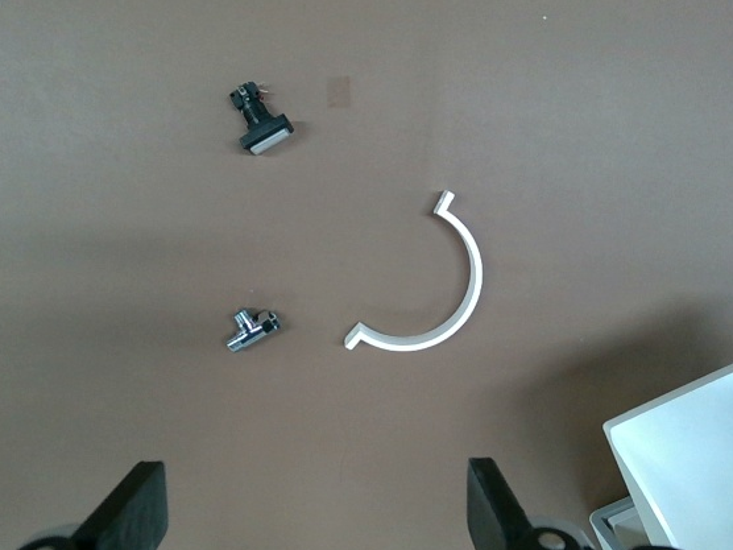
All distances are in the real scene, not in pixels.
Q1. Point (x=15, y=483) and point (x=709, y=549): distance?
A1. approximately 721 millimetres

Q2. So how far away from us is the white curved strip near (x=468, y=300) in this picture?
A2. approximately 545 millimetres

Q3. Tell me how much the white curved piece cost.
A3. Can't tell from the photo

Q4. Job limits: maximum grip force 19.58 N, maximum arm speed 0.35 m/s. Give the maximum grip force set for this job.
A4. The maximum grip force is 19.58 N.

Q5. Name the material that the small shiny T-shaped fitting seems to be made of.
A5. Shiny metal, perhaps chrome-plated

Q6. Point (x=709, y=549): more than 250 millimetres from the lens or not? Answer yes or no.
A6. yes

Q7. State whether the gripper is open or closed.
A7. The gripper is open.

